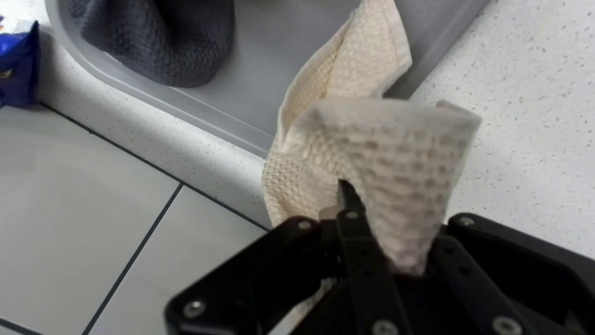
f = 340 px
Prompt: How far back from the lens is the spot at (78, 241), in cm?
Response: Measured from the camera, the spot at (78, 241) is 33 cm away.

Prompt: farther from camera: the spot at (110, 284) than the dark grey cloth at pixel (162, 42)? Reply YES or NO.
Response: YES

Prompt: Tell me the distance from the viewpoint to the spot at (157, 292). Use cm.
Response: The spot at (157, 292) appears at a camera distance of 35 cm.

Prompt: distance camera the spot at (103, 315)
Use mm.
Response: The distance from the camera to the spot at (103, 315) is 311 mm.

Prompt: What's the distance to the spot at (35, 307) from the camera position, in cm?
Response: From the viewpoint of this photo, the spot at (35, 307) is 29 cm away.

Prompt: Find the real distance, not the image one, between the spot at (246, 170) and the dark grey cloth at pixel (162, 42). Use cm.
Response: The straight-line distance between the spot at (246, 170) and the dark grey cloth at pixel (162, 42) is 19 cm.

